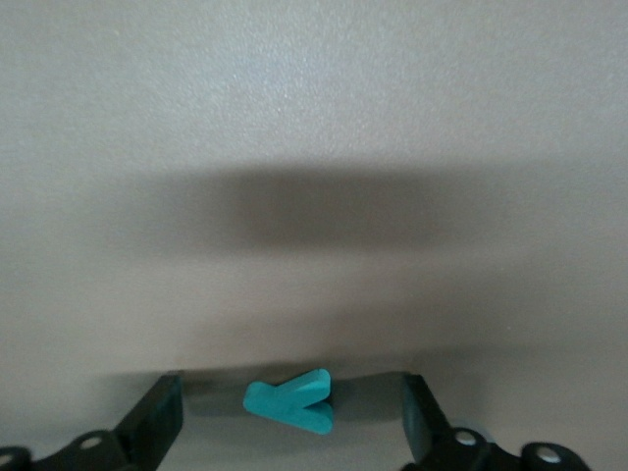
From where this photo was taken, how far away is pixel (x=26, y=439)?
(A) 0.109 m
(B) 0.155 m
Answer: (B) 0.155 m
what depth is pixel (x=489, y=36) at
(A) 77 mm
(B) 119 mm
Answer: (B) 119 mm
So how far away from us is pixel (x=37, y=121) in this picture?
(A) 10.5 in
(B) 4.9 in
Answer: (B) 4.9 in
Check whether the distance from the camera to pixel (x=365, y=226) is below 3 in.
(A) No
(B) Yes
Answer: (A) No
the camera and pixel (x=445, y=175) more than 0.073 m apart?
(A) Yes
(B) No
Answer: (A) Yes
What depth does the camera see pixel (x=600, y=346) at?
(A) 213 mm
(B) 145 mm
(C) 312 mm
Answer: (B) 145 mm
